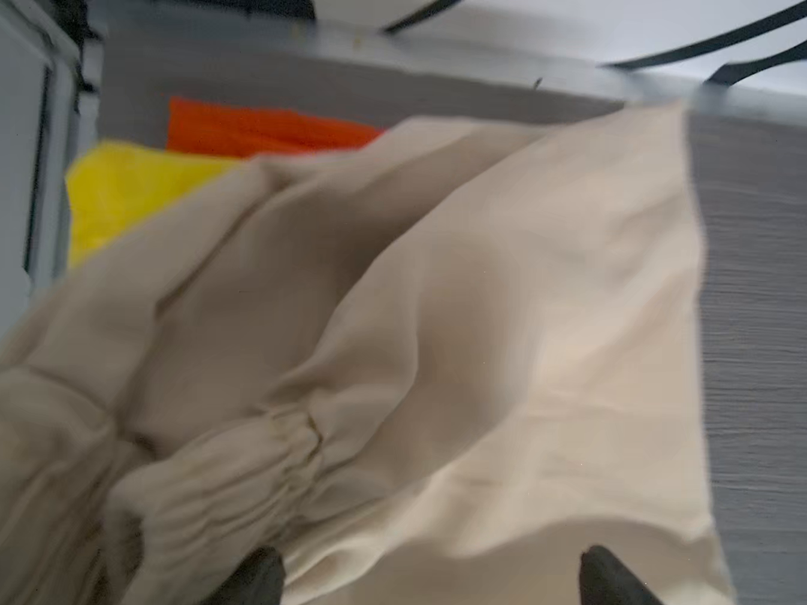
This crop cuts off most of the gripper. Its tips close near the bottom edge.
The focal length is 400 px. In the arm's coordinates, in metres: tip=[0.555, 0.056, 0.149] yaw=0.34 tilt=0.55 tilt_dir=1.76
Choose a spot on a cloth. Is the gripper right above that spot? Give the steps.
Cloth: at (206, 128)
Where the gripper would land: (399, 462)
Error right in the picture: about -0.099 m
Error up in the picture: about 0.163 m
Picture right, in the arm's axes = (cos(yaw), sin(yaw)) = (cos(0.34), sin(0.34)) = (0.943, 0.333)
Picture up, in the arm's axes = (-sin(yaw), cos(yaw)) = (-0.333, 0.943)
Move = error right * picture right + error up * picture up = -0.099 * (0.943, 0.333) + 0.163 * (-0.333, 0.943) = (-0.148, 0.121) m
Target = tip + move = (0.555, 0.056) + (-0.148, 0.121) = (0.407, 0.177) m
Length of the move = sqrt((-0.148)^2 + 0.121^2) = 0.191 m
Lined up (within 0.02 m)? 0.191 >= 0.02, so no
